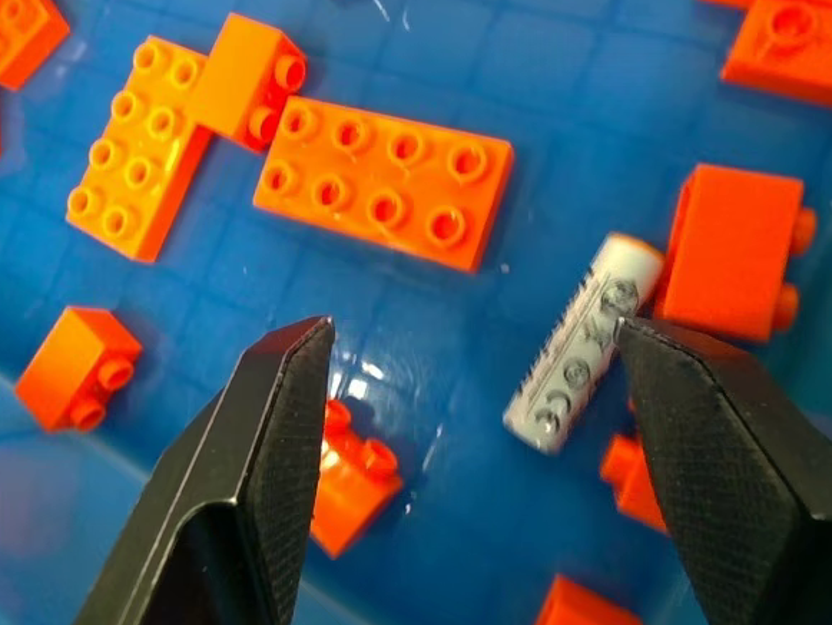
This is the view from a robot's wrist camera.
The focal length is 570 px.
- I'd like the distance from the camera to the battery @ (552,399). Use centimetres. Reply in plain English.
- From the viewpoint of this photo, the battery @ (552,399) is 11.9 centimetres away.
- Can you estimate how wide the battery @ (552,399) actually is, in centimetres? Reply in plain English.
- The battery @ (552,399) measures 1.2 centimetres across.
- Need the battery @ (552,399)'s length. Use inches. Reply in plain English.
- Measured end to end, the battery @ (552,399) is approximately 1.9 inches.
